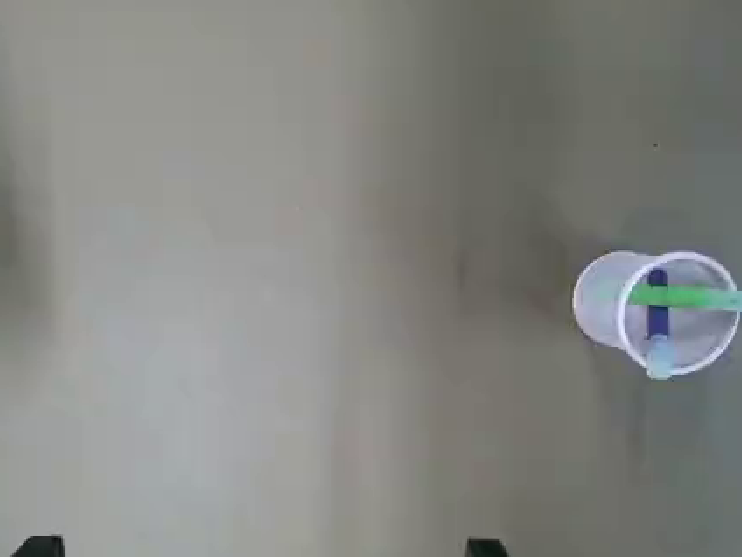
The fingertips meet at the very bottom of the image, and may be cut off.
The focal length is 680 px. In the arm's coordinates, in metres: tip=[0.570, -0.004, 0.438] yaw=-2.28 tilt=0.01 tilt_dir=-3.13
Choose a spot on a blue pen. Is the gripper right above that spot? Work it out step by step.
Blue pen: pixel (658, 349)
Going straight down, the gripper lands at: (300, 318)
Offset right in the image ~ 0.269 m
Offset up in the image ~ -0.016 m
Image right, in the arm's axes = (cos(yaw), sin(yaw)) = (cos(-2.28), sin(-2.28)) = (-0.651, -0.759)
Image up, in the arm's axes = (-sin(yaw), cos(yaw)) = (0.759, -0.651)
Move = offset right * image right + offset up * image up = 0.269 * (-0.651, -0.759) + (-0.016) * (0.759, -0.651) = (-0.187, -0.194) m
New position = tip + move = (0.570, -0.004) + (-0.187, -0.194) = (0.383, -0.198) m
Distance to move = sqrt((-0.187)**2 + (-0.194)**2) = 0.269 m
Lined up (within 0.02 m)? 0.269 >= 0.02, so no
